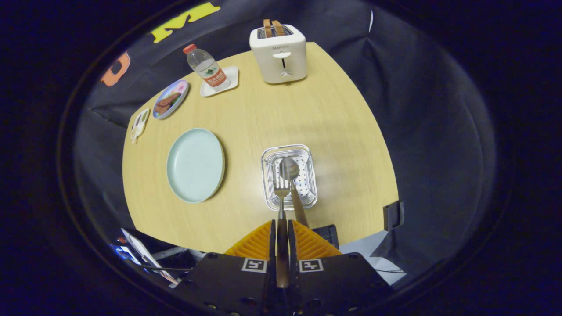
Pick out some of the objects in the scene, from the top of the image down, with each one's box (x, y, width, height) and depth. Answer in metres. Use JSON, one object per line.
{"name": "white square tray", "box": [200, 66, 39, 31], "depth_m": 0.368}
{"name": "light green plate", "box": [166, 128, 59, 75], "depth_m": 0.320}

